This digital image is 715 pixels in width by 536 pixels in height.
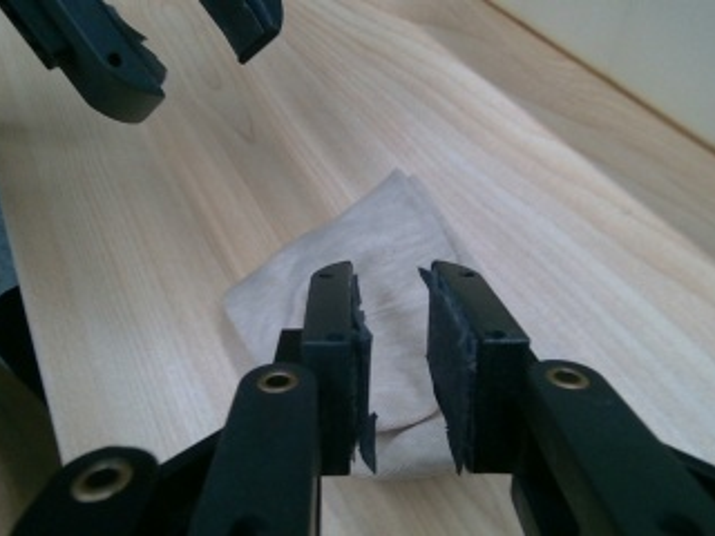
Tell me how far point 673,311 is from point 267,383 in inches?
6.61

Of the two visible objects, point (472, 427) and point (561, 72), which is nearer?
point (472, 427)

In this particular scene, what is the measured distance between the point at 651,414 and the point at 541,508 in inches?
4.71

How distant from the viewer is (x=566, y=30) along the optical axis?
0.764 ft

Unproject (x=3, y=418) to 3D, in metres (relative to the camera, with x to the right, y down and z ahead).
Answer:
(-0.168, 0.072, 0.226)

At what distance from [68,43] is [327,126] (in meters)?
0.139

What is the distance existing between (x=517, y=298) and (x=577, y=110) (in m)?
0.103

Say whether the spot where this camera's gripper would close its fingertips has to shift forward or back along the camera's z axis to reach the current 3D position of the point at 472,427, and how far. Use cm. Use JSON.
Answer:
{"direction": "back", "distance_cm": 4.2}

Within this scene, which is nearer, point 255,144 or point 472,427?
point 472,427

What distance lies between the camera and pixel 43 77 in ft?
0.952

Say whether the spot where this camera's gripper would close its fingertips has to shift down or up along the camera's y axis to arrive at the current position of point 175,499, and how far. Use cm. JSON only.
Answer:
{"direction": "down", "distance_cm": 1.9}

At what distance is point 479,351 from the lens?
6.7 cm

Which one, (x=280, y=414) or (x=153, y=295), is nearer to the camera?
(x=280, y=414)

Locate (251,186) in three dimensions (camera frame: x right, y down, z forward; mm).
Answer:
(-50, -38, 226)

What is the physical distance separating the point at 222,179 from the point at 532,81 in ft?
0.520

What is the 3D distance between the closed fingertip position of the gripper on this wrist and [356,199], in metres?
0.109

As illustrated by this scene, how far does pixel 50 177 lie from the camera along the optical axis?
0.245 m

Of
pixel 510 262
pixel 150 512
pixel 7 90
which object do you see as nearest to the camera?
pixel 150 512

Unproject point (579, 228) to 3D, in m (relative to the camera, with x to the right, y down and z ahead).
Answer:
(0.089, -0.016, 0.195)

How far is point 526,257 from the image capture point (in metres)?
0.191

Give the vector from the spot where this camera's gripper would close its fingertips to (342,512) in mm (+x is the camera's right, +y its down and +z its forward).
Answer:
(-12, 71, 41)

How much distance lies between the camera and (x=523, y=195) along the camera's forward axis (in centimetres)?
20.6

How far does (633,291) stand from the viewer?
180 millimetres

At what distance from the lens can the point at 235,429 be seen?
2.06 inches

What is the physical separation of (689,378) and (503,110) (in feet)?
0.451

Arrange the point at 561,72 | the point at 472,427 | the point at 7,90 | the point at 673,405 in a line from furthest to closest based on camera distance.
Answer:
the point at 7,90 → the point at 561,72 → the point at 673,405 → the point at 472,427

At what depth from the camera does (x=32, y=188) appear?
0.797 ft
